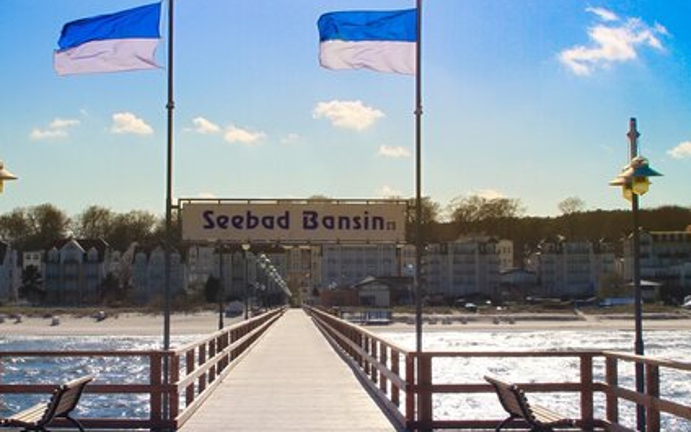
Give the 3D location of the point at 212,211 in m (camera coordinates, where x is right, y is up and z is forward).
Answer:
(-2.30, 0.08, 16.01)

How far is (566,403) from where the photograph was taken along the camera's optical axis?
2847 centimetres

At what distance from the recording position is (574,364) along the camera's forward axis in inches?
1870

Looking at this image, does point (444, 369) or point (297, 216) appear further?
point (444, 369)

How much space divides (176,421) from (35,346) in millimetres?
58759

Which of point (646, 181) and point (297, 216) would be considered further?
point (297, 216)

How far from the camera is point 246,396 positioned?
1513 centimetres

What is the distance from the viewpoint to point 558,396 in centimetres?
3113

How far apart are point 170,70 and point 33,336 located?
6825cm

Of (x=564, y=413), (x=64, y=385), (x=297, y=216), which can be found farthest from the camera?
(x=564, y=413)

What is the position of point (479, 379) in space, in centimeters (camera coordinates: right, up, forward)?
(496, -603, 3457)

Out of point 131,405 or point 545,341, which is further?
point 545,341

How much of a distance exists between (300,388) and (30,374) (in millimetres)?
26337

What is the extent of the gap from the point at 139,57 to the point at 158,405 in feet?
16.5

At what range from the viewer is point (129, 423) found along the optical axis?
1127 cm

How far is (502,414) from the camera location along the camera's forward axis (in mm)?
23649

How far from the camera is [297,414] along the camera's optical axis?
13.0 metres

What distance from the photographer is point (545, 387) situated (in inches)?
435

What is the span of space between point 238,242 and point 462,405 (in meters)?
14.0

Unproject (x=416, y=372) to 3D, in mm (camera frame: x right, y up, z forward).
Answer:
(852, -1886, 11238)

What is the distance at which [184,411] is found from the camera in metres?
12.1

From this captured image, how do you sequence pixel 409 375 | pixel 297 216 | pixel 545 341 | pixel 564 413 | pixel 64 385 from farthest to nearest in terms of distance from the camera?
pixel 545 341 → pixel 564 413 → pixel 297 216 → pixel 409 375 → pixel 64 385

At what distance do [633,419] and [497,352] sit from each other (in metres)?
12.3
